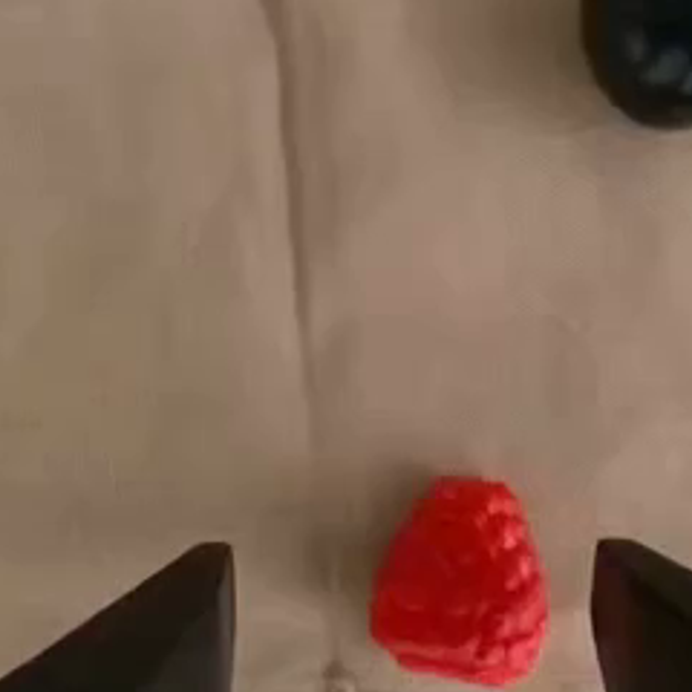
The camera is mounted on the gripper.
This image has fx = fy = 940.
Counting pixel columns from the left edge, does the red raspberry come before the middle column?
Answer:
no
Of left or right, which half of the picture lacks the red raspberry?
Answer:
left
